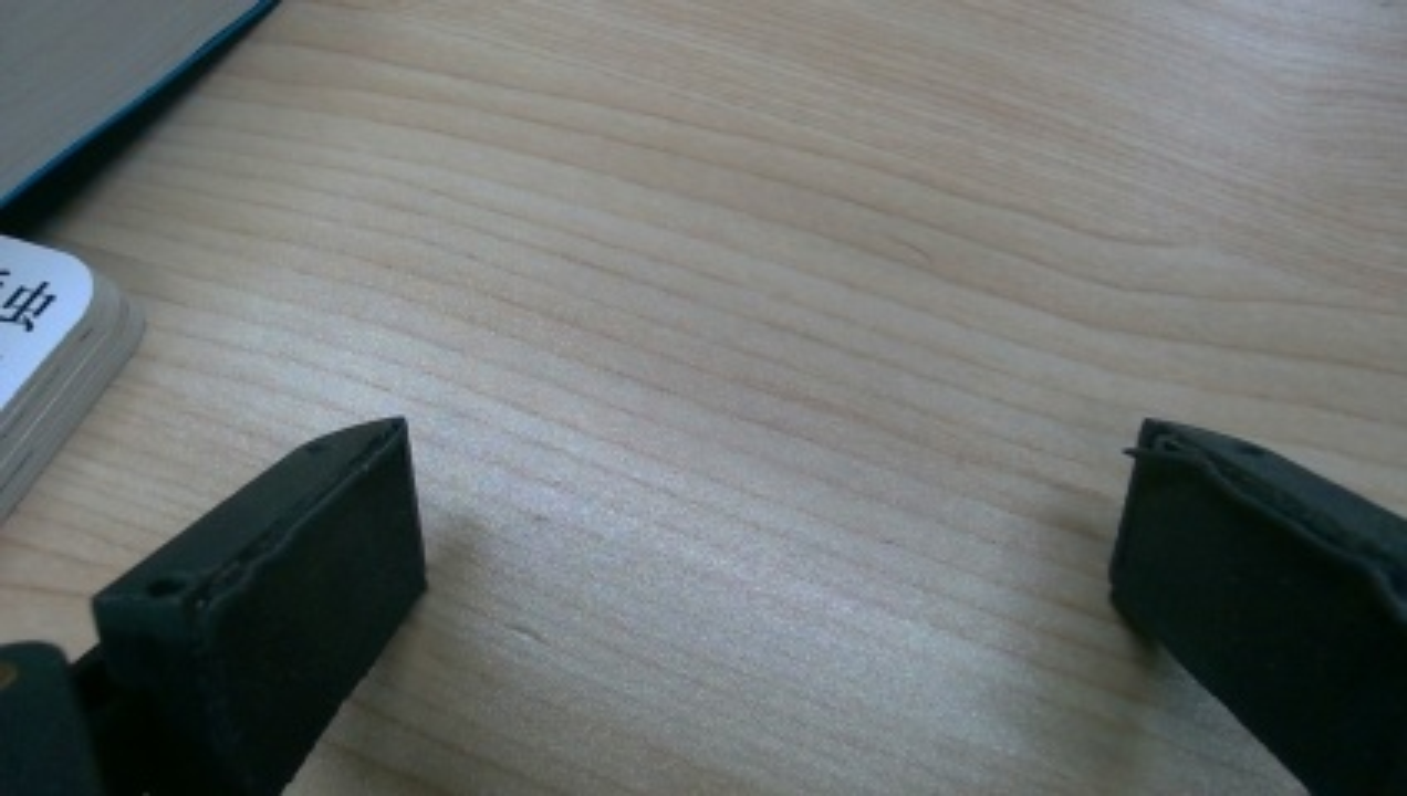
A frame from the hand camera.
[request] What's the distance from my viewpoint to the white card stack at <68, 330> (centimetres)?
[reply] 10.1 cm
